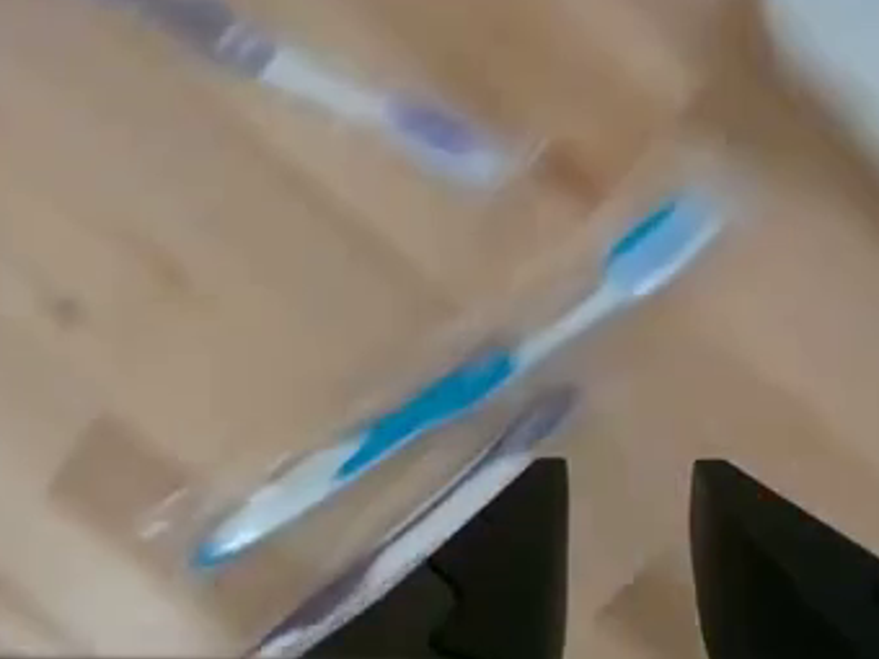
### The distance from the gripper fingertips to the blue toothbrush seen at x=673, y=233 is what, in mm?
125 millimeters

